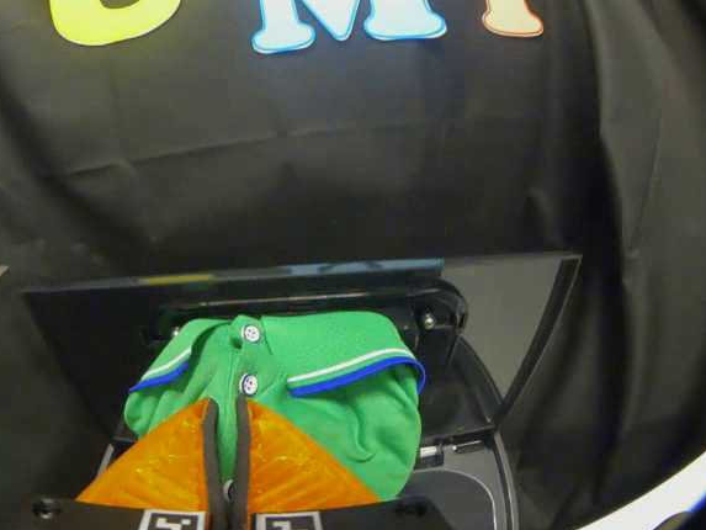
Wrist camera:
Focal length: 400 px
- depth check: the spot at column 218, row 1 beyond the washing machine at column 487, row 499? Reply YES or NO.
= YES
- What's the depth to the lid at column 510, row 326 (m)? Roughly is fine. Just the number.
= 0.26
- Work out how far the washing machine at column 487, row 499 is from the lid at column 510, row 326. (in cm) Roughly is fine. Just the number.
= 19
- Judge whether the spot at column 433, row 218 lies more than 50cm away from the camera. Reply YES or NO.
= YES
